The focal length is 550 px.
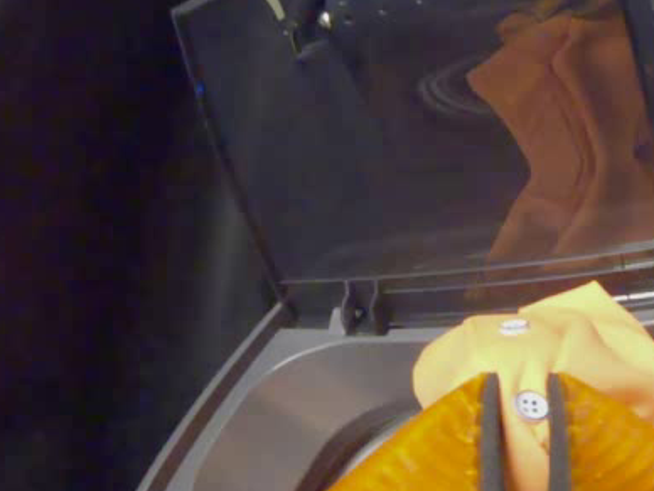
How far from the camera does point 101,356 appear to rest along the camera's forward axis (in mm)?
380

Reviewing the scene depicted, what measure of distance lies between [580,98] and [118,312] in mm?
347

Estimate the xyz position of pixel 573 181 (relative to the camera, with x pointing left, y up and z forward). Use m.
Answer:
(-0.114, 0.033, 0.236)

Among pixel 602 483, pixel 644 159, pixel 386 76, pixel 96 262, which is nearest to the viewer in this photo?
pixel 602 483

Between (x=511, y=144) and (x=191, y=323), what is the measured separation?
0.30m

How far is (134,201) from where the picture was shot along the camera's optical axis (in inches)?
15.36

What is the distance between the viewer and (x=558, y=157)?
232 mm

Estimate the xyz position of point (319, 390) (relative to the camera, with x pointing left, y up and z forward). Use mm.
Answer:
(10, -95, 312)

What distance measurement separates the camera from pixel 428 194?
27.7cm

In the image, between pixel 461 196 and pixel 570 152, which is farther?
pixel 461 196

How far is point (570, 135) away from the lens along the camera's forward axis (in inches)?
8.78

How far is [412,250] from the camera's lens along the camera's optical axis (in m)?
0.30

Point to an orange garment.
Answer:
[604,351]

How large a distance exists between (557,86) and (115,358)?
36.2 centimetres

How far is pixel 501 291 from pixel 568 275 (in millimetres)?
38

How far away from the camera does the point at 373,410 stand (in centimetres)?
30.5

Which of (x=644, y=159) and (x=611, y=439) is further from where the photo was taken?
(x=644, y=159)

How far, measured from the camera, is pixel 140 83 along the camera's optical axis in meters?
0.38
